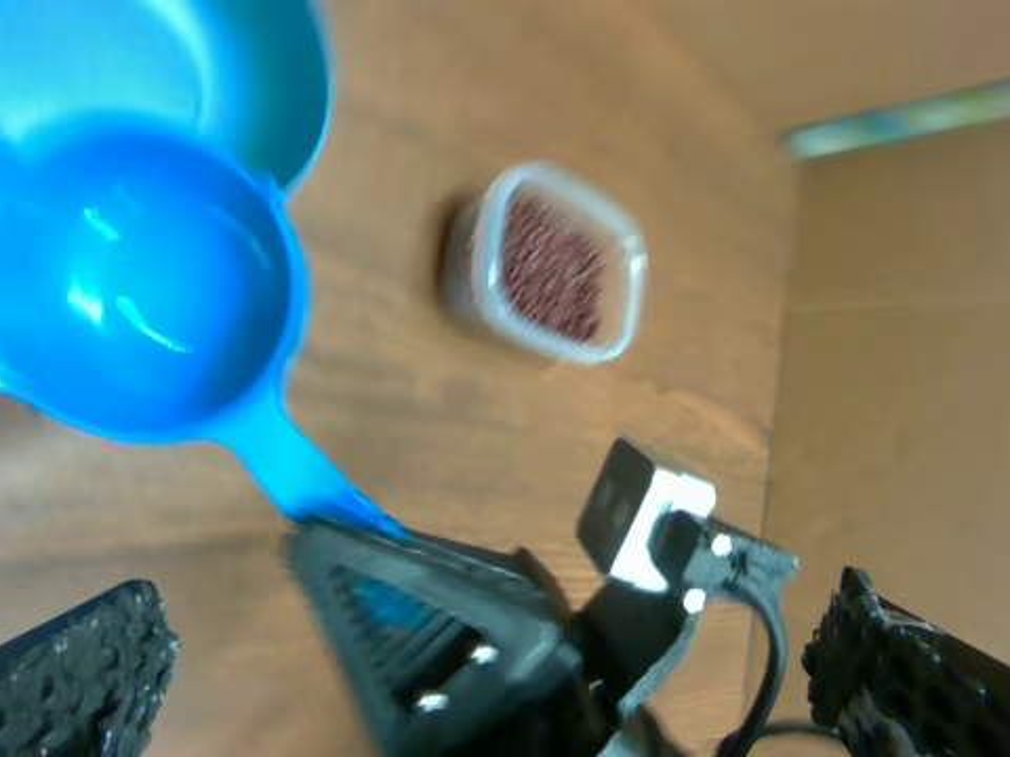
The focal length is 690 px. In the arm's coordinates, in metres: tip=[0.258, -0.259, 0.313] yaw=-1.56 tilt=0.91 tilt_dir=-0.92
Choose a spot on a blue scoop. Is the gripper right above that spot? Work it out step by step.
Blue scoop: at (133, 276)
Going straight down, the gripper lands at: (13, 460)
Gap right in the image: about 0.000 m
Gap up in the image: about 0.067 m
Image right, in the arm's axes = (cos(yaw), sin(yaw)) = (cos(-1.56), sin(-1.56)) = (0.011, -1.000)
Image up, in the arm's axes = (-sin(yaw), cos(yaw)) = (1.000, 0.011)
Move = gap right * image right + gap up * image up = 0.000 * (0.011, -1.000) + 0.067 * (1.000, 0.011) = (0.067, 0.001) m
New position = tip + move = (0.258, -0.259) + (0.067, 0.001) = (0.325, -0.258) m
Length of the move = sqrt(0.067^2 + 0.001^2) = 0.067 m
Lined up (within 0.02 m)? 0.067 >= 0.02, so no
